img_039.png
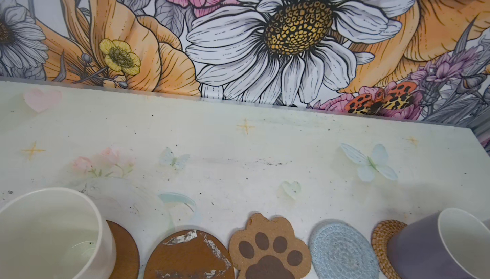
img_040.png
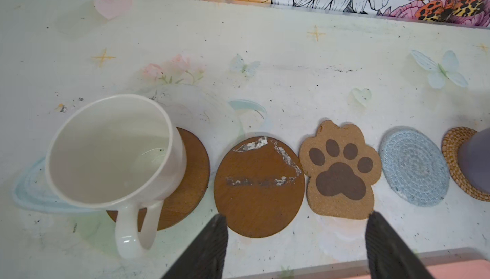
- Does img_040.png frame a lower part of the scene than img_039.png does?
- yes
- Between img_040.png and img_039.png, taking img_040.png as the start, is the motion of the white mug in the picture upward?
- no
